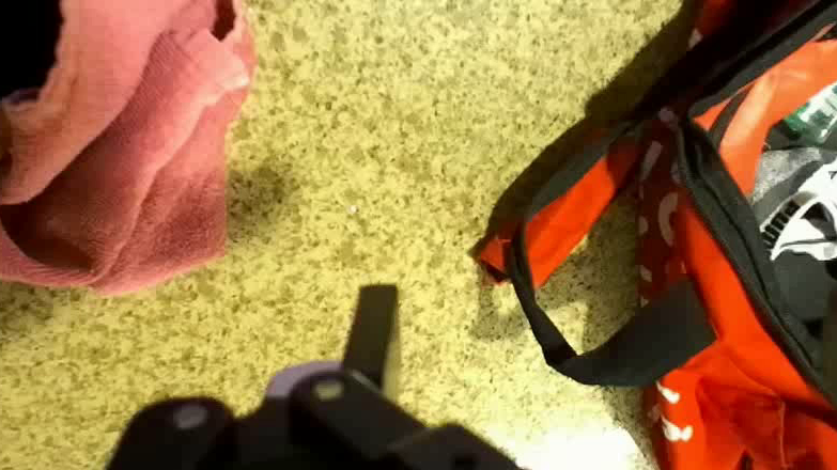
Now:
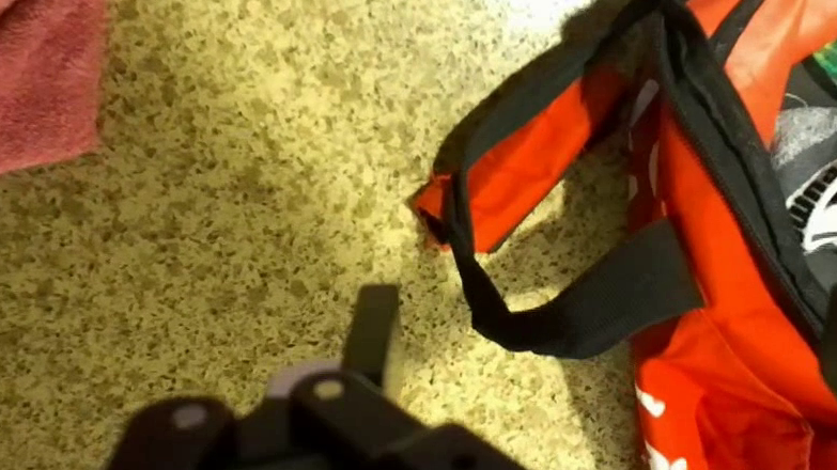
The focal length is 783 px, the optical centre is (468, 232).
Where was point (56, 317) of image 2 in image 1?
[198, 374]
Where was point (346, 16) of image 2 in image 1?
[417, 117]
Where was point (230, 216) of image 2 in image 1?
[332, 280]
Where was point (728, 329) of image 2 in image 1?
[733, 352]
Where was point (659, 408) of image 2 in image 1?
[674, 397]
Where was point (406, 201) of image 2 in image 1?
[468, 252]
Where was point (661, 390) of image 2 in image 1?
[677, 385]
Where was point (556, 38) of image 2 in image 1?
[581, 115]
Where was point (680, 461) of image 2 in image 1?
[687, 428]
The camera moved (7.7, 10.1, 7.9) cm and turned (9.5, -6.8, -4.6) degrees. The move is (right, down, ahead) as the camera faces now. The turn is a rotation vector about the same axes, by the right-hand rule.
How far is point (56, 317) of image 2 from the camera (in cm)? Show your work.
Same point in image 1: (198, 374)
Lens distortion: small
Without the rotation = (198, 374) rotated by (-9.5, 6.8, 4.6) degrees = (274, 487)
Parallax in x = 274 - 56 = 218 px
Pixels from centre = 274 - 468 = -194 px
Depth = (focal length * move right - pixels from centre * move ahead) / parallax = (783 * 7.7 - (-194) * 7.9) / 218 = (6029.1 - (-1532.6)) / 218 = 7561.7 / 218 = 34.7 cm
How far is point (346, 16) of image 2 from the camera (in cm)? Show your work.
Same point in image 1: (417, 117)
Lens distortion: small
Without the rotation = (417, 117) rotated by (-9.5, 6.8, 4.6) degrees = (514, 248)
Parallax in y = 248 - 16 = 232 px
Pixels from centre = 248 - 232 = 16 px
Depth = (focal length * move down - pixels from centre * move ahead) / parallax = (783 * 10.1 - 16 * 7.9) / 232 = (7908.3 - 126.4) / 232 = 7781.9 / 232 = 33.5 cm
